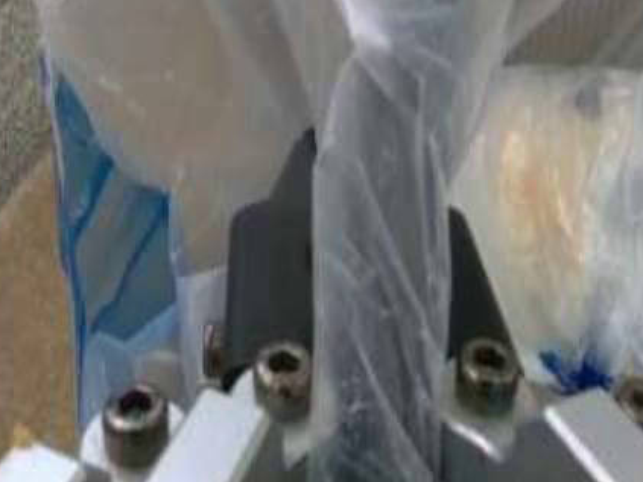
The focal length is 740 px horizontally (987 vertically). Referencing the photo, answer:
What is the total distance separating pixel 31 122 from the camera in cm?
51.6

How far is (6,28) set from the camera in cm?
53.8

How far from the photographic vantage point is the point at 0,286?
46.9 cm

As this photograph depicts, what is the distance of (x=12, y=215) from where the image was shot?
19.27 inches

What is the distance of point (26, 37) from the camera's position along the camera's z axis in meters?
0.540

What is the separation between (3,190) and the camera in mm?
494

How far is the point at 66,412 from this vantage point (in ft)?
1.479

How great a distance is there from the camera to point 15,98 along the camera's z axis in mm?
520

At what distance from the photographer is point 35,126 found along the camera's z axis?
0.517 metres
